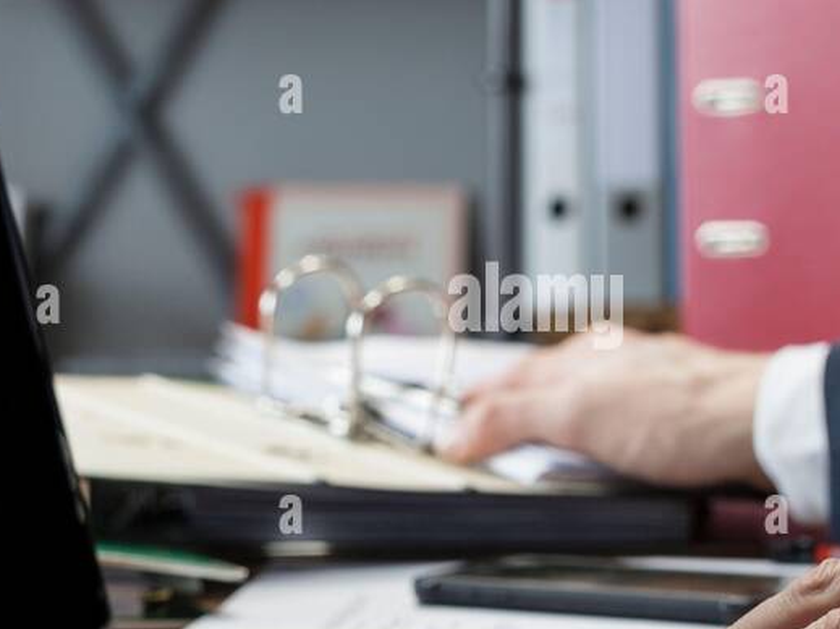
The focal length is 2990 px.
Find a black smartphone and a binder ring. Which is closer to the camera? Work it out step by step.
Black smartphone: at (598, 589), depth ≈ 90.5 cm
Binder ring: at (271, 337), depth ≈ 118.8 cm
Comparison: 90.5 < 118.8
Answer: black smartphone
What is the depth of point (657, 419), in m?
1.08
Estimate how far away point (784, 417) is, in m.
1.05
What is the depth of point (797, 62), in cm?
148.7
